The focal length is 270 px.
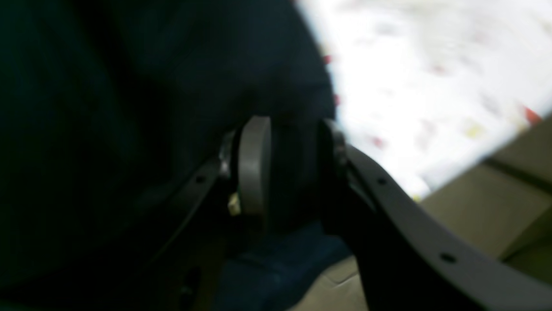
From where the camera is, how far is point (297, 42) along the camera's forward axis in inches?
5.77

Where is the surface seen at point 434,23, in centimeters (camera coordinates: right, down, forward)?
(9.7, -8.0, 15.7)

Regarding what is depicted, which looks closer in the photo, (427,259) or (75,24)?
(427,259)

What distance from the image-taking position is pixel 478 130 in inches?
6.74

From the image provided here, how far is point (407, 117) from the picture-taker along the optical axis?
0.17m

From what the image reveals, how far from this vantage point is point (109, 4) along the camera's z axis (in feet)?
0.47

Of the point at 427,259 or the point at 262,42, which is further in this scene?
the point at 262,42

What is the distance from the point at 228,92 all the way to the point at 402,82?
10.8cm

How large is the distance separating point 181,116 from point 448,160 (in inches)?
6.88

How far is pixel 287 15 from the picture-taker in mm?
146

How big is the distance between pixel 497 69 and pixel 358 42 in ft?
0.31

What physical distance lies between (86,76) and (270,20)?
10.6 centimetres

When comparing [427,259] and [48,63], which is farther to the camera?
[48,63]

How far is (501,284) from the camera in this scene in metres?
0.04

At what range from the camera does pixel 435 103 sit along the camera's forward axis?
16.7cm

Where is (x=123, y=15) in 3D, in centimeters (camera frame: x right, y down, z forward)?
(-8.0, -7.3, 14.4)

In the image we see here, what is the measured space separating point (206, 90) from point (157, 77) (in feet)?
0.09

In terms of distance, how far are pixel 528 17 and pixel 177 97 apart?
0.22 metres

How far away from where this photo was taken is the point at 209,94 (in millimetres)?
154

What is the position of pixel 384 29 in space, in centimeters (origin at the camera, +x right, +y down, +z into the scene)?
(6.5, -7.6, 15.8)

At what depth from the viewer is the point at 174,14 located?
144mm
